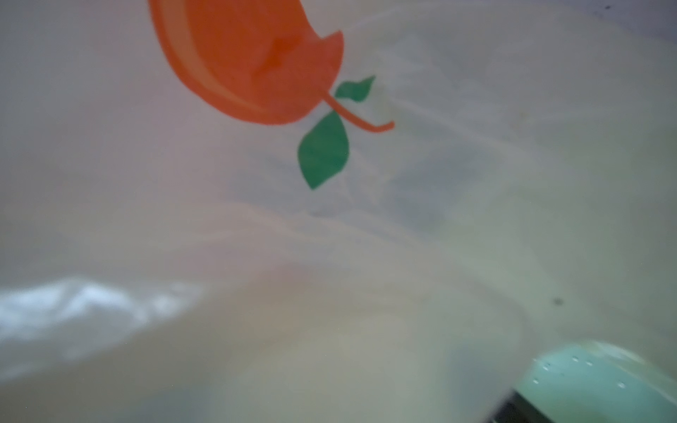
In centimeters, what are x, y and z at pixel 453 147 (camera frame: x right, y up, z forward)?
(9.2, 5.4, 17.9)

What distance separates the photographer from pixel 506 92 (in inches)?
6.32

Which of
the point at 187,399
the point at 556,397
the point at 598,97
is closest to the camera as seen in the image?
the point at 187,399

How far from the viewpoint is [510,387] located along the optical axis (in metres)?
0.194

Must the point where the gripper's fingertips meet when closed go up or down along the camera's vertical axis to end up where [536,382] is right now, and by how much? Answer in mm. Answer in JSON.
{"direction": "down", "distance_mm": 66}

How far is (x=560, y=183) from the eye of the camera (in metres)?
0.158

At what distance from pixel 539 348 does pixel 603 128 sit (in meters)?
0.148

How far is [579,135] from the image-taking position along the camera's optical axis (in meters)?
0.150

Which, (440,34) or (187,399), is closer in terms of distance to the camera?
(187,399)

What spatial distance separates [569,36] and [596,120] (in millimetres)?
50

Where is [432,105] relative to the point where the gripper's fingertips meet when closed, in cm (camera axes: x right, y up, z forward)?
(7.7, 13.4, 8.4)

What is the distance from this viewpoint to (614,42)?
137 millimetres

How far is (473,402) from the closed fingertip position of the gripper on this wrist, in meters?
0.050

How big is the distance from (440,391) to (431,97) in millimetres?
236

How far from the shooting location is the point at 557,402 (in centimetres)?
18.2

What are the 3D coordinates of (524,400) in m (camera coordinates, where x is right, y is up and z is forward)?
(0.153, -0.131, 0.187)

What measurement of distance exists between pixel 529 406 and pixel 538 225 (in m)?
0.129

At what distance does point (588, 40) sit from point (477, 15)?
64mm

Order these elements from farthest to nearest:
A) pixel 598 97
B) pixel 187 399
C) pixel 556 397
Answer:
pixel 556 397
pixel 598 97
pixel 187 399

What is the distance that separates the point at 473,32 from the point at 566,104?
2.92 inches

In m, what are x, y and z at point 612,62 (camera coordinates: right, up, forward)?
(0.163, 0.089, 0.139)

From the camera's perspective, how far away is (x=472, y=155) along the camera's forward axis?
17.5 cm

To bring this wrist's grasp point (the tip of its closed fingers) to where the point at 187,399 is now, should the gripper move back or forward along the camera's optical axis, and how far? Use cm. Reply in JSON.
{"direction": "back", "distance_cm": 2.0}

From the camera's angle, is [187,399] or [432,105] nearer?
[187,399]

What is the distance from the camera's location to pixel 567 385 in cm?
17.8

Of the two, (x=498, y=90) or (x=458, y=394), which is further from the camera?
(x=498, y=90)

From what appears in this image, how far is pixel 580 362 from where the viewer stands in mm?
172
